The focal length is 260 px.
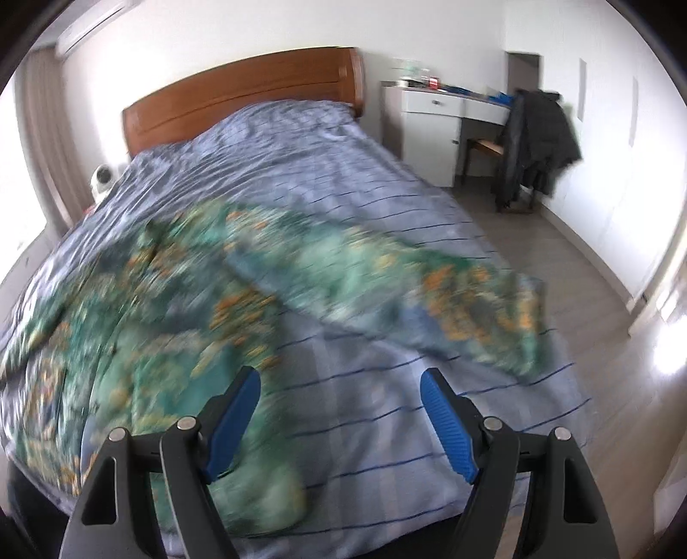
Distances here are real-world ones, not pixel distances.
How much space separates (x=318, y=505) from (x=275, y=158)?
1014 millimetres

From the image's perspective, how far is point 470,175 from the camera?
1.94m

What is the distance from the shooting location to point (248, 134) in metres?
1.18

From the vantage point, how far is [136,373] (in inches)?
8.99

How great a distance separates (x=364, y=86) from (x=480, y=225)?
4.028ft

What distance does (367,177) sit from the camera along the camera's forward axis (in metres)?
0.60

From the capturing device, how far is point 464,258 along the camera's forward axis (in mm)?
324

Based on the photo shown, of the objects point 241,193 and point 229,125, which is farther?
point 229,125

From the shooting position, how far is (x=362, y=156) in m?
0.79

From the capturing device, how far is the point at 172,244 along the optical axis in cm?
46.0

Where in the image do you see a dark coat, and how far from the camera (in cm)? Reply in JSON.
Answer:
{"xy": [537, 138], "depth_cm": 105.3}

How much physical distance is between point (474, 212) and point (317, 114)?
3.803 ft

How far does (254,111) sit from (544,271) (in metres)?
1.87

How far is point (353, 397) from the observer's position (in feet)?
0.79

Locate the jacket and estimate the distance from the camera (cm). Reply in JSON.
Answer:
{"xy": [142, 327], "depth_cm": 28.7}

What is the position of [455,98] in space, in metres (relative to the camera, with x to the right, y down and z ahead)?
(0.748, -1.272, 1.211)

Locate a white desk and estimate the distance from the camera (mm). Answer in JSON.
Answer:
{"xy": [434, 125], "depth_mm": 1354}

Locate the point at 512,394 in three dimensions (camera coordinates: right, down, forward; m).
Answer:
(0.172, 0.096, 0.207)

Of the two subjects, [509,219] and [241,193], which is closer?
[241,193]
